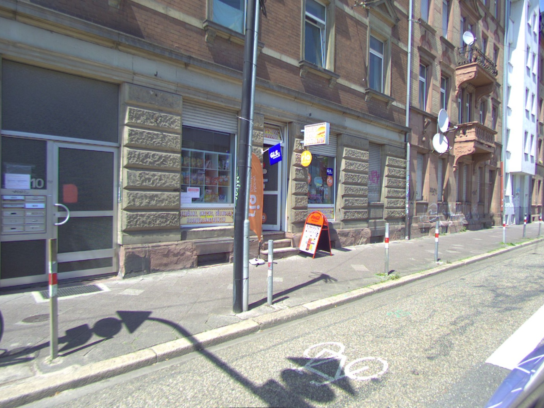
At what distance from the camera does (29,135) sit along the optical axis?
4.98 metres

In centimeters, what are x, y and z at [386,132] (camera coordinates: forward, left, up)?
(1191, -395, 240)

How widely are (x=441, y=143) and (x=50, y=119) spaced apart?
46.8ft

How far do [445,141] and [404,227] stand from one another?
15.0 feet

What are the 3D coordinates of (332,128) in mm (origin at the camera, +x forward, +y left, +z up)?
(9827, -1720, 2099)

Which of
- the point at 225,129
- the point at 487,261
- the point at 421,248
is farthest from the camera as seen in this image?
the point at 421,248

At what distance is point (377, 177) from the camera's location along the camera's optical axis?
471 inches

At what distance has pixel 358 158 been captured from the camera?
10754 millimetres

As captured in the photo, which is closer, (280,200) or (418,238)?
(280,200)

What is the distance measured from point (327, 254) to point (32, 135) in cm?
677

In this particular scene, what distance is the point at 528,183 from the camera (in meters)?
25.9

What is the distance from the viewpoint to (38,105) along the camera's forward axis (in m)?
5.08

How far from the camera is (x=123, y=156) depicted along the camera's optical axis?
5.81 meters

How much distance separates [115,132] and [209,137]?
6959 mm

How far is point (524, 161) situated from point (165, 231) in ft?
80.4

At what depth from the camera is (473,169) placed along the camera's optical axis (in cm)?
1806

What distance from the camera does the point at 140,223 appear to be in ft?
19.6

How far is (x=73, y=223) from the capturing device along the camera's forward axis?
17.8 feet

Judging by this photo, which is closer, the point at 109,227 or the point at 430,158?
the point at 109,227

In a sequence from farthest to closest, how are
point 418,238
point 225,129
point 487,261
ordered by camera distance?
point 418,238
point 487,261
point 225,129

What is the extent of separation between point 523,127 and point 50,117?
26365mm

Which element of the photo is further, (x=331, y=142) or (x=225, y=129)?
(x=331, y=142)

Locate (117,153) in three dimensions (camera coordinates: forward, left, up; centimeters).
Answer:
(591, 278, 86)
